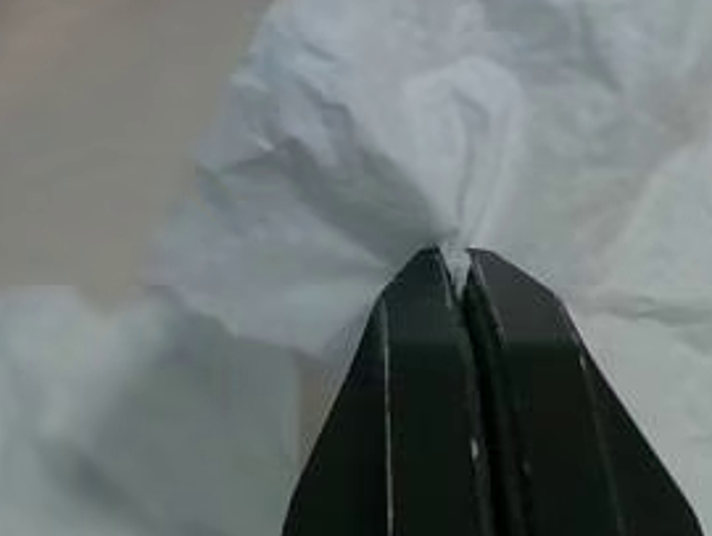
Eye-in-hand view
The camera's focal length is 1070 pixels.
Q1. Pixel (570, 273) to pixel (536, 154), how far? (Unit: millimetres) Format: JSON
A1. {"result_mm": 17}

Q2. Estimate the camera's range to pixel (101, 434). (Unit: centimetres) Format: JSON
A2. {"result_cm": 21.2}

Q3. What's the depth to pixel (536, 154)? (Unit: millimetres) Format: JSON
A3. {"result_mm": 121}

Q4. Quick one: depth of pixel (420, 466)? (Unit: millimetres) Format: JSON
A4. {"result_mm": 77}

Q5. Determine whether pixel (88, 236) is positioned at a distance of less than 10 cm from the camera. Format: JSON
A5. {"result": false}

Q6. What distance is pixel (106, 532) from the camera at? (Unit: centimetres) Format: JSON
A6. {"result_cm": 20.1}

